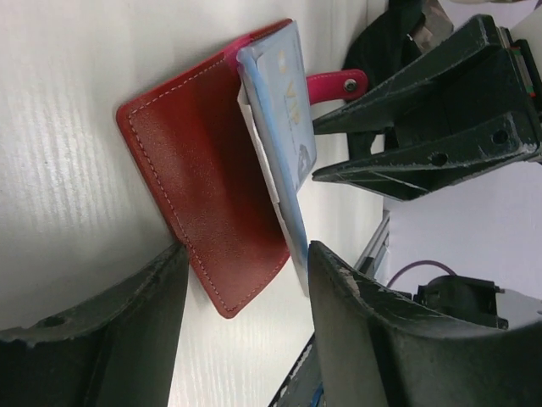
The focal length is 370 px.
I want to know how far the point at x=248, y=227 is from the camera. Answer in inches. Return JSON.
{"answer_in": 7}
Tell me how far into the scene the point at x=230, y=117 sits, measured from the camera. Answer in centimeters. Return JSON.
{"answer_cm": 16}
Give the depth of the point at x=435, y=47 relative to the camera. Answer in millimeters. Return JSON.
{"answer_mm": 223}
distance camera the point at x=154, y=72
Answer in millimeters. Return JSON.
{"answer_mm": 131}
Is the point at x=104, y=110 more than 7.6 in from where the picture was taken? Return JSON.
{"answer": false}
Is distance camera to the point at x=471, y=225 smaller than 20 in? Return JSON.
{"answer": false}
